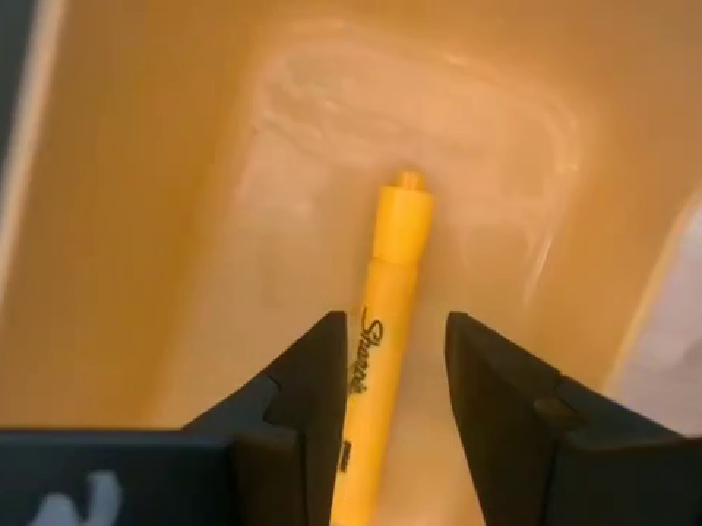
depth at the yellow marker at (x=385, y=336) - 15.0 cm
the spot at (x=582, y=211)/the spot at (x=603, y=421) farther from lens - The spot at (x=582, y=211)
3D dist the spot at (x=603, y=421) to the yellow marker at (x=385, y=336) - 9.2 cm
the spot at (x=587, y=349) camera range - 13.3 cm
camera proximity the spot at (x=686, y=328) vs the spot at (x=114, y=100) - The spot at (x=114, y=100)
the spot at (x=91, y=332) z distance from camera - 12.6 cm
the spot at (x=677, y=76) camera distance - 11.6 cm
